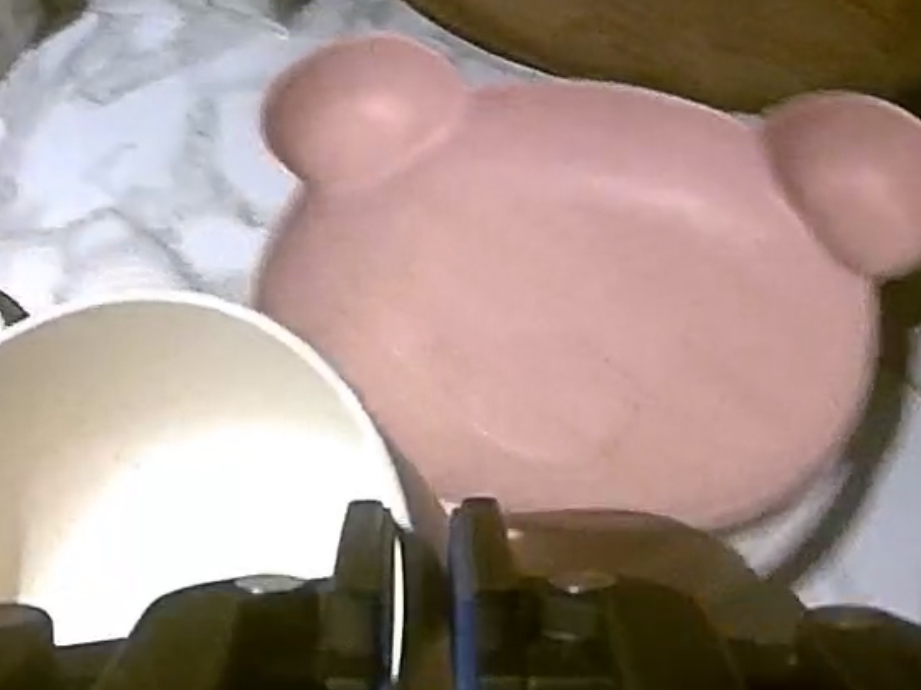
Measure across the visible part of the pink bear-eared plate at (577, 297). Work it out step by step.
Physical span ~ 19.5 cm
Edges: (266, 251), (879, 328)
Apparent span = sqrt((879 - 266)**2 + (328 - 251)**2) = 618 px
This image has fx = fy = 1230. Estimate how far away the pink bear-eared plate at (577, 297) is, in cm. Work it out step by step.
Distance = focal length * physical span / apparent span = 1230 * 19.5 / 618 = 38.8 cm
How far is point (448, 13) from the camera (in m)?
0.51
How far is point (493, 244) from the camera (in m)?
0.41
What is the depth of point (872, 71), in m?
0.44
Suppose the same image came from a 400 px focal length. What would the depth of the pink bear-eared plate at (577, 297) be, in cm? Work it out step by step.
Distance = focal length * physical span / apparent span = 400 * 19.5 / 618 = 12.6 cm
